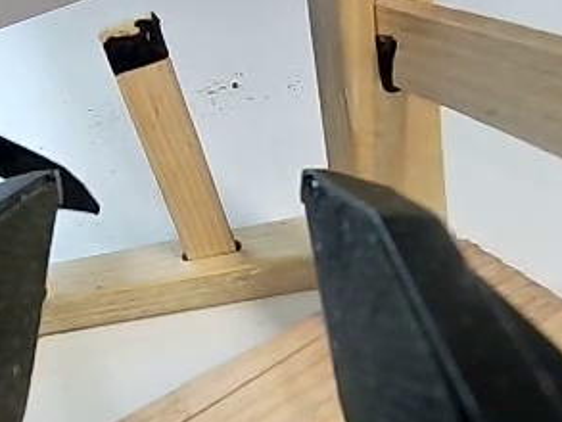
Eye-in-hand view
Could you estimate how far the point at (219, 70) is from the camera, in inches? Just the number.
19.8
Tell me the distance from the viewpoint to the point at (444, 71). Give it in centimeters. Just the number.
14.5
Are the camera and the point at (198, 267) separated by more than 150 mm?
yes
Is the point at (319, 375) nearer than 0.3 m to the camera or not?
yes
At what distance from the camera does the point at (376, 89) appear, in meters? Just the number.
0.165
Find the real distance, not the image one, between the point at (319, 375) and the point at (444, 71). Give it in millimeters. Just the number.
117
